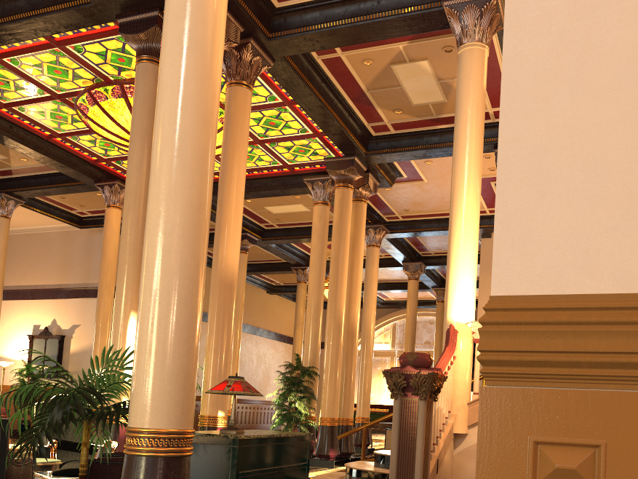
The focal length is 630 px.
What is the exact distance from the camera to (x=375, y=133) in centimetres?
1228

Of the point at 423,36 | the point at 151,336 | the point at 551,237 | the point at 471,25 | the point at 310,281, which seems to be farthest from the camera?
the point at 310,281

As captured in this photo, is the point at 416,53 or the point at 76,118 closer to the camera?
the point at 416,53

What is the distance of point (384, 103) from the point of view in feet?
36.6

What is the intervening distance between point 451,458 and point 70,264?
1602 cm

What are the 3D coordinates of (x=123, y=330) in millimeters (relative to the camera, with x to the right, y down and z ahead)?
(-2391, 1120, 7825)

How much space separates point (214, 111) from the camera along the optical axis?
12.6ft

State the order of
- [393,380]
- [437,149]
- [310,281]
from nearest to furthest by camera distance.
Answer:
[393,380] < [437,149] < [310,281]

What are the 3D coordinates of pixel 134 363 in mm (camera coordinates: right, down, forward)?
(-1000, 672, 3436)

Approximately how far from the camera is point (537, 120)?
148 centimetres

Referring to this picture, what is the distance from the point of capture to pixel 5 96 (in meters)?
11.9

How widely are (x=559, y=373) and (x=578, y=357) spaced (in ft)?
0.17

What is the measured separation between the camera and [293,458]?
16.2 ft

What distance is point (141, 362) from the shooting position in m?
3.39

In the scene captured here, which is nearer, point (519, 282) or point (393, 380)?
point (519, 282)

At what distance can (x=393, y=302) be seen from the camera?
28766 mm

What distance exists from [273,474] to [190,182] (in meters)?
2.32

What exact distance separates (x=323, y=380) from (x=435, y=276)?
1210 centimetres

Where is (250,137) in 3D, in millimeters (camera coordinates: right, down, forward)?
(-1318, -1868, 12710)

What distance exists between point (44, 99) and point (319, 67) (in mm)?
5027

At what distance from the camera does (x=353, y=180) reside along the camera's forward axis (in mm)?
12747

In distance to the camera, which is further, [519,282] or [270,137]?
[270,137]

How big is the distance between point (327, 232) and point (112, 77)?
195 inches
